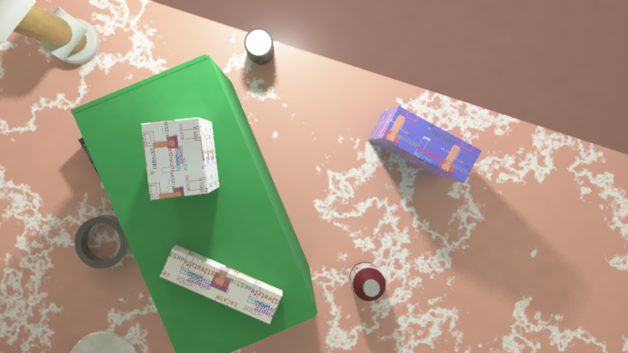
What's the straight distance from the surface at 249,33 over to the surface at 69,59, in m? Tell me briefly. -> The 3D distance between the surface at 249,33 and the surface at 69,59 comes to 0.37 metres.
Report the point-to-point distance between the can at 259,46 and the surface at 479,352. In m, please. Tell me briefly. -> The estimated distance from the surface at 479,352 to the can at 259,46 is 0.75 metres.
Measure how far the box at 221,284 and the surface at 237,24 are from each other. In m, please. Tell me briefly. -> Straight-line distance, the box at 221,284 to the surface at 237,24: 1.34 metres.
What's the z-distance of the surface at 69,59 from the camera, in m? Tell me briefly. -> Seen from the camera, the surface at 69,59 lies at a depth of 1.54 metres.
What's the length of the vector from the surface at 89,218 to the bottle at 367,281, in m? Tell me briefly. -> The surface at 89,218 and the bottle at 367,281 sit about 0.57 metres from each other.
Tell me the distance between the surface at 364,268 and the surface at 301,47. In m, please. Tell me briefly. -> From the surface at 364,268 to the surface at 301,47 it is 0.97 metres.
